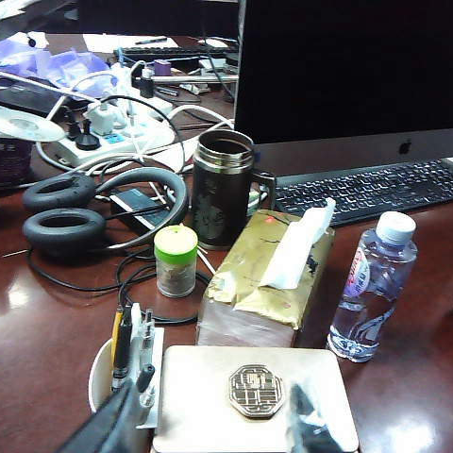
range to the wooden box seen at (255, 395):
33.3 cm
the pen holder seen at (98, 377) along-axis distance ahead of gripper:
15.4 cm
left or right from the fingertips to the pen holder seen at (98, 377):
left
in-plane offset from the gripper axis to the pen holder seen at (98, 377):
11.0 cm to the left and 18.9 cm down
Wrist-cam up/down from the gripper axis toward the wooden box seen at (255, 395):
down
